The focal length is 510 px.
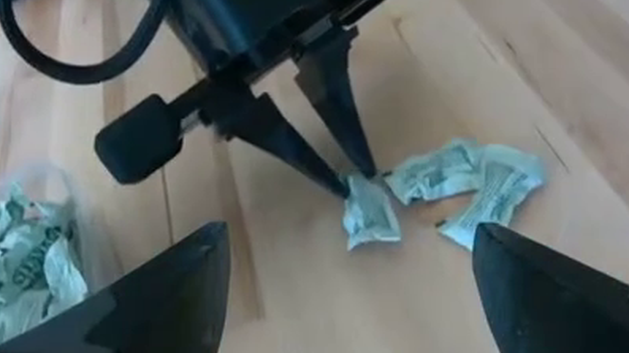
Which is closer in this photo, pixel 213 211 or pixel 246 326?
pixel 246 326

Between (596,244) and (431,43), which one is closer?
(596,244)

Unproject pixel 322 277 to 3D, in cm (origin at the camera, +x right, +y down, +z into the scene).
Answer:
(0.4, 5.0, 25.5)

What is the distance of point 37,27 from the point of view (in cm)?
46.6

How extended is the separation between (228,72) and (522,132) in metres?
0.155

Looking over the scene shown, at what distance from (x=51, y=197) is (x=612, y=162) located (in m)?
0.332

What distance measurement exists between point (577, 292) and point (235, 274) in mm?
214

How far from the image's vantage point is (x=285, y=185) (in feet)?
0.959

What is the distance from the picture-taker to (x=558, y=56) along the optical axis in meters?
0.293

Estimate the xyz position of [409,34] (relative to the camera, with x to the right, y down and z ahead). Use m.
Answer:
(0.062, -0.094, 0.335)

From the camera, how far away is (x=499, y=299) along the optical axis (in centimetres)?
9.6

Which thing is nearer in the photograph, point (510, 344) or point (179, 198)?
point (510, 344)

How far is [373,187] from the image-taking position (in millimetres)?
268

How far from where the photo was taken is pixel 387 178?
0.892ft

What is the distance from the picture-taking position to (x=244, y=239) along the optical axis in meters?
0.280

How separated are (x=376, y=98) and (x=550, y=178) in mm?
109

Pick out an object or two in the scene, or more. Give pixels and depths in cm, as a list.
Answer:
- packet (373, 217): 25.6 cm

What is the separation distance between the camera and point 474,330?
0.733 ft
